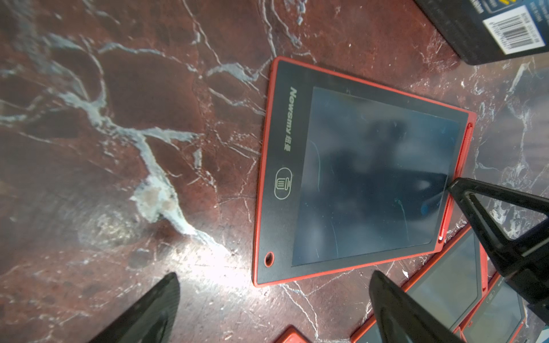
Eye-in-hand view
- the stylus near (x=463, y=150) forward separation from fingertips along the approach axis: 0.123 m
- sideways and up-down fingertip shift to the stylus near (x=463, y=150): right by 0.195 m, then up by 0.016 m
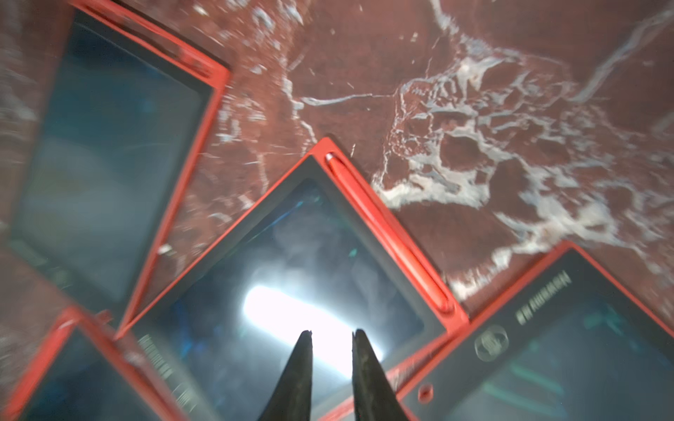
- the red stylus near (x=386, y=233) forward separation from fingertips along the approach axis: 0.068 m
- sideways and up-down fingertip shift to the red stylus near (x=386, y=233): right by 0.035 m, then up by 0.005 m
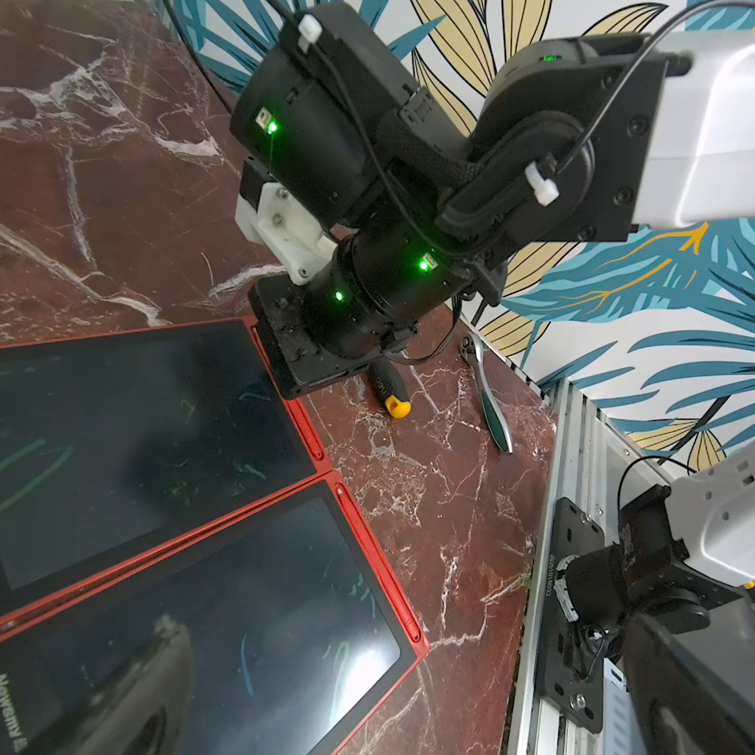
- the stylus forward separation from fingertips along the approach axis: 0.180 m
